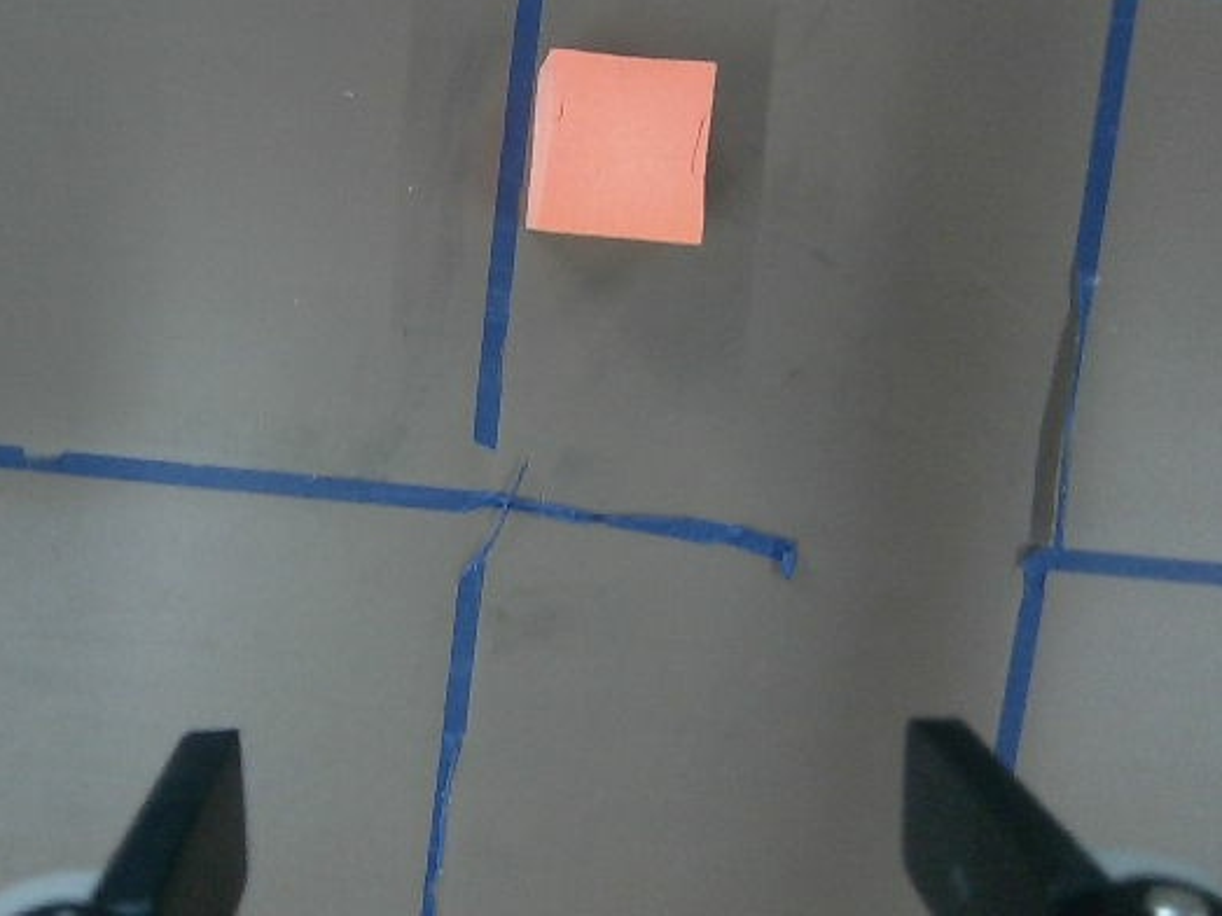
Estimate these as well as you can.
To fit around the orange block, the fingers should spread 61 mm.
The orange block sits 379 mm from the camera.
